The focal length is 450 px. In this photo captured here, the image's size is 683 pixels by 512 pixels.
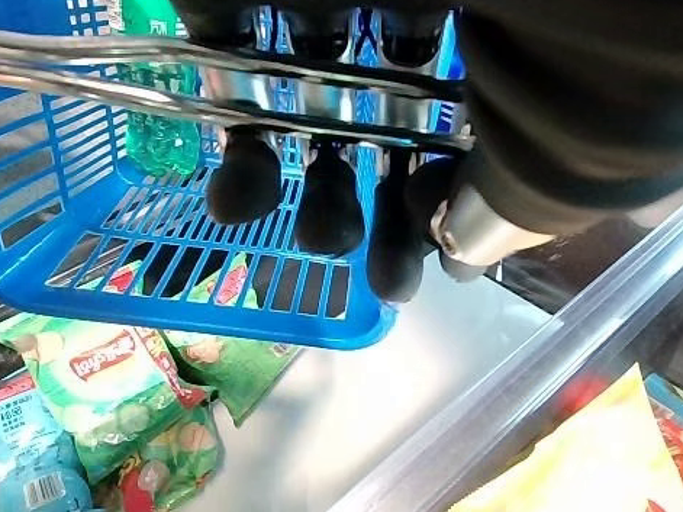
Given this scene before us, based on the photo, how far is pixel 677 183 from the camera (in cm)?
6.9

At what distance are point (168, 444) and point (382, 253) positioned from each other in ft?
1.730

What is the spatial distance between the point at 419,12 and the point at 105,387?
0.547 metres

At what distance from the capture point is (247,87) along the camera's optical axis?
11.3cm

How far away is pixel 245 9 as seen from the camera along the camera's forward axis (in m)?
0.088

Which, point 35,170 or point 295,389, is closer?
point 35,170

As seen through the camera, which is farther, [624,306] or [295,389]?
[295,389]

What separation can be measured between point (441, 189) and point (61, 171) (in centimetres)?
30.0

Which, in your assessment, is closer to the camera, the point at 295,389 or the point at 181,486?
the point at 181,486

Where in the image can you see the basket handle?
(74, 48)

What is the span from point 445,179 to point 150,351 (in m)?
0.500

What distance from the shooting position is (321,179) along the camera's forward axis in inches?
5.25

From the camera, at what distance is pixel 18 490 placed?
463 mm

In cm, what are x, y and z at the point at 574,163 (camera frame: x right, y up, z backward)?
(3.4, 1.3, -6.7)

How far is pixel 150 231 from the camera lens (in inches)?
13.60

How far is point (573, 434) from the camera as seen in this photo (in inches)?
12.08

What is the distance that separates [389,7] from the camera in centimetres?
8.2

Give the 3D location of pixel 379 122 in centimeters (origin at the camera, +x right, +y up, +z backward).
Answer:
(1.0, 3.7, -12.5)
